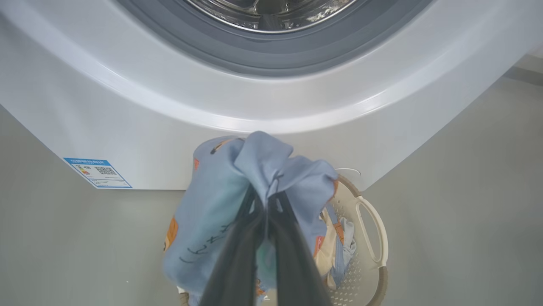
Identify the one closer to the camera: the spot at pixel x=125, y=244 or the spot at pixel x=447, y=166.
The spot at pixel x=125, y=244.
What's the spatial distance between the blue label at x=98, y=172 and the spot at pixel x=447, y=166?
~848 mm.
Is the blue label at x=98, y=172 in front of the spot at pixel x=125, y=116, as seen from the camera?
No.
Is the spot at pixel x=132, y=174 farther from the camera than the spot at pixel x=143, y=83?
Yes.
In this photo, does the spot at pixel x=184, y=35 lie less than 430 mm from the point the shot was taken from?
Yes.
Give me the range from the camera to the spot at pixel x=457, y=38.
~199 mm.
